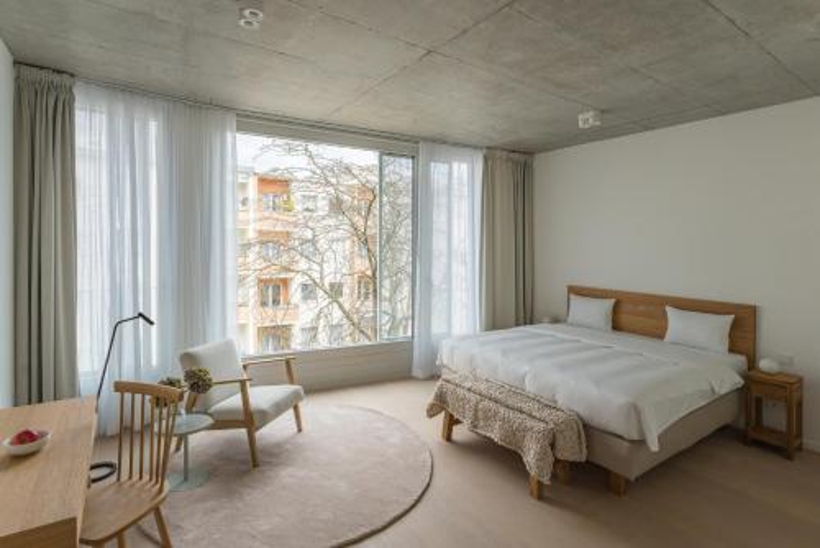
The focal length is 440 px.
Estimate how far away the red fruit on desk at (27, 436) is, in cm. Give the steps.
Edge pixels: (11, 439), (40, 434)
Actual size ≈ 11.0 cm
Size in pixels = sqrt((40 - 11)^2 + (439 - 434)^2) = 29 px
Depth = focal length * actual size / size in pixels = 440 * 11.0 / 29 = 166.9 cm
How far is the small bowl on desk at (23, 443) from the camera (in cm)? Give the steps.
Edge pixels: (3, 448), (50, 436)
Actual size ≈ 17.5 cm
Size in pixels = sqrt((50 - 3)^2 + (448 - 436)^2) = 49 px
Depth = focal length * actual size / size in pixels = 440 * 17.5 / 49 = 157.1 cm
